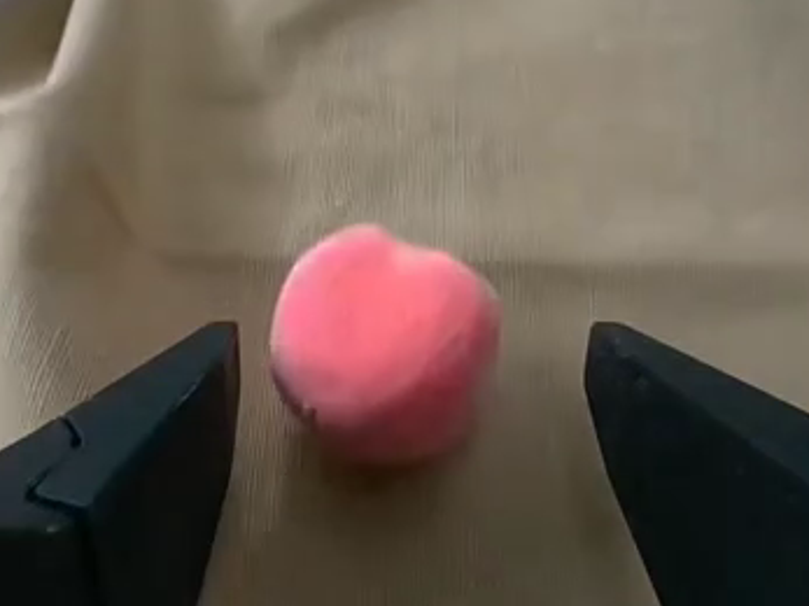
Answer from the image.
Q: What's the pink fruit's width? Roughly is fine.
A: About 0.03 meters, judging by the image.
